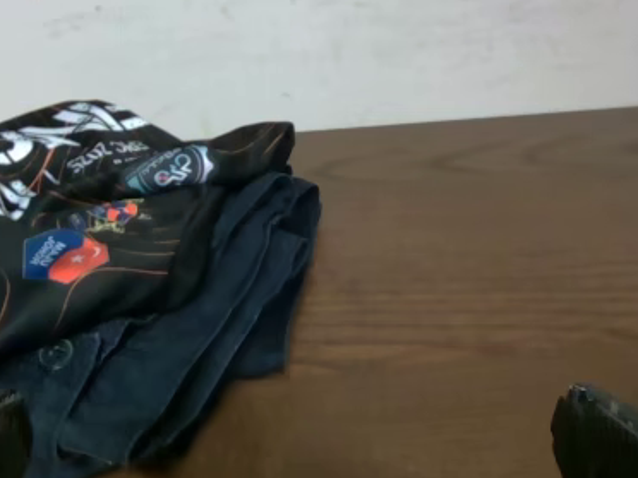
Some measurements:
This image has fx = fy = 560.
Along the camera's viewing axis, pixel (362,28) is 56 centimeters out.
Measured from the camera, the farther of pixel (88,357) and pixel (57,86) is pixel (57,86).
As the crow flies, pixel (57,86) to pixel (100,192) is 30 centimeters.
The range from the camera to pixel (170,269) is 27 centimeters.
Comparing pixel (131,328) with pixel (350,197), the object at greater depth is pixel (350,197).
